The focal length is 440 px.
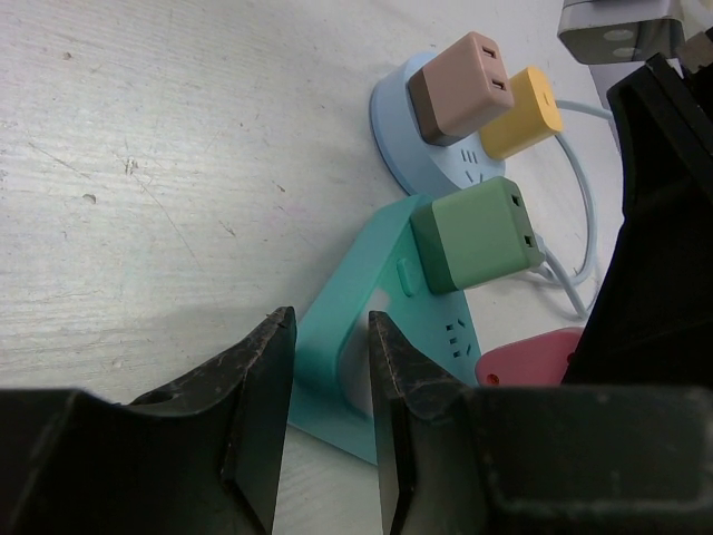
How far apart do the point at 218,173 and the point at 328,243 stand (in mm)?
61

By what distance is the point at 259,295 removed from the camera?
0.183m

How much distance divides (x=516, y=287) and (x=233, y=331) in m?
0.227

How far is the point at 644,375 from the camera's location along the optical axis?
0.140 m

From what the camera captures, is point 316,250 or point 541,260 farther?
point 316,250

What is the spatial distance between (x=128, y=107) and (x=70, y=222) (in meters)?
0.053

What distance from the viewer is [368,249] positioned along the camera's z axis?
0.612ft

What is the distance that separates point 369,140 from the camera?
25.7 cm

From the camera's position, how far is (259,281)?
0.185 metres

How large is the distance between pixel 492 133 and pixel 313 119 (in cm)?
12.0

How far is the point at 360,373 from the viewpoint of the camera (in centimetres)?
14.7

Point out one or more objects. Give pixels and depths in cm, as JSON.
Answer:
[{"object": "round light-blue socket", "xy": [429, 151], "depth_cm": 24.2}, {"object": "green USB charger", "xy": [474, 240], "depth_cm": 18.1}, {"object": "brown charger", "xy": [462, 87], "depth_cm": 21.8}]

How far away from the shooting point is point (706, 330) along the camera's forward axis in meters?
0.128

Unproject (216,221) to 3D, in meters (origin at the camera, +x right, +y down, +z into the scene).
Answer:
(-0.054, -0.021, 0.180)

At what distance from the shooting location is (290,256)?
0.199 m

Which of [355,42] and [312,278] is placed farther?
[355,42]

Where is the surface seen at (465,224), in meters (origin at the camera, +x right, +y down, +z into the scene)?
(0.049, -0.020, 0.182)
